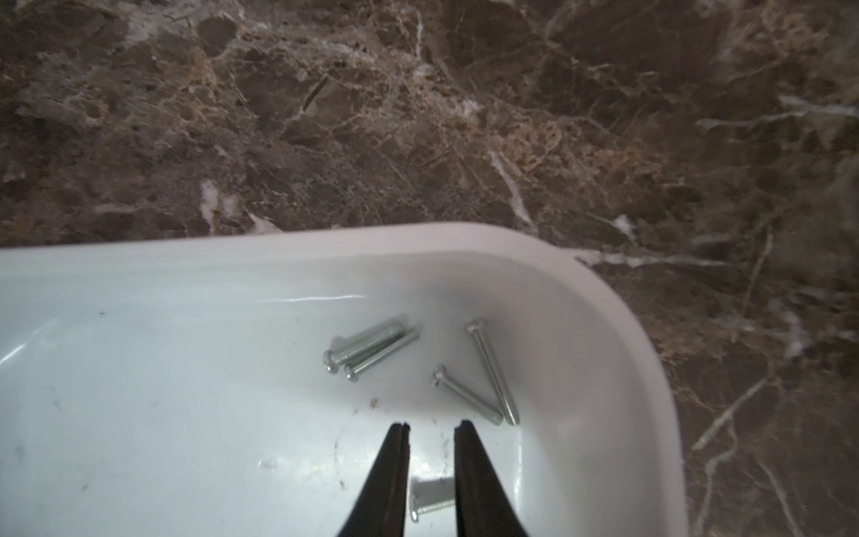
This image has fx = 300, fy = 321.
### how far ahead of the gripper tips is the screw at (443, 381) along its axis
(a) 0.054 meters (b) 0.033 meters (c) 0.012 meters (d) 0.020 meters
b

